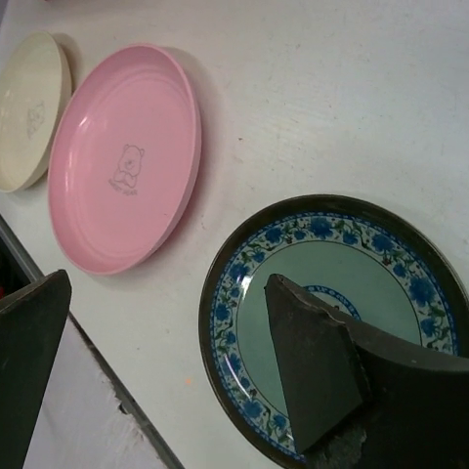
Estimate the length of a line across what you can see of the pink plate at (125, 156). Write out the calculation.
Physical span ≈ 19.3 cm
Edges: (96, 272), (153, 46)
Span in the image = √((153 - 96)² + (272 - 46)²) = 233 px
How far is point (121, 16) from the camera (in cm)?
38.6
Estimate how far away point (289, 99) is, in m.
0.248
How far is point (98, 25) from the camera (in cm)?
41.4
